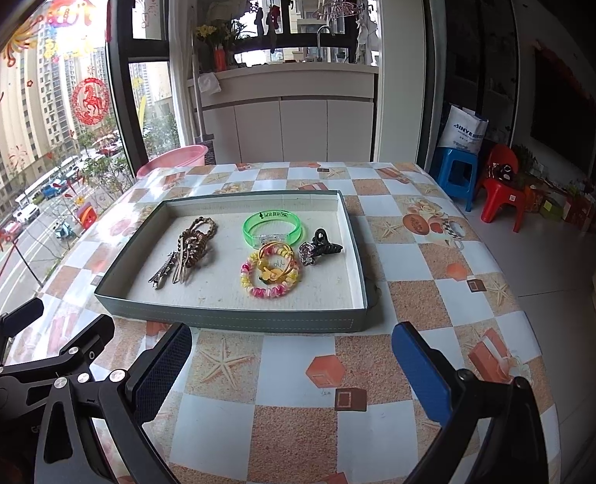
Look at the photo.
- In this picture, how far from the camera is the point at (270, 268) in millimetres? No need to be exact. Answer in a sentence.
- Seen from the camera, the point at (270, 268) lies at a depth of 264 millimeters.
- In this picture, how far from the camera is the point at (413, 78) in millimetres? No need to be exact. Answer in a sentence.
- Seen from the camera, the point at (413, 78) lies at a depth of 986 millimeters.
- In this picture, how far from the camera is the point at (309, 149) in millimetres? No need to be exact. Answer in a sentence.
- Seen from the camera, the point at (309, 149) lies at a depth of 1470 millimeters.
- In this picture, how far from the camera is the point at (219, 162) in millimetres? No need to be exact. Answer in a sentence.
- Seen from the camera, the point at (219, 162) lies at a depth of 1534 millimeters.
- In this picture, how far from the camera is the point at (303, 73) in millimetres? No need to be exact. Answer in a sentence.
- Seen from the camera, the point at (303, 73) lies at a depth of 1137 millimeters.
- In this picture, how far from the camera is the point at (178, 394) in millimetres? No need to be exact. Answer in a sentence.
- Seen from the camera, the point at (178, 394) lies at a depth of 152 millimeters.
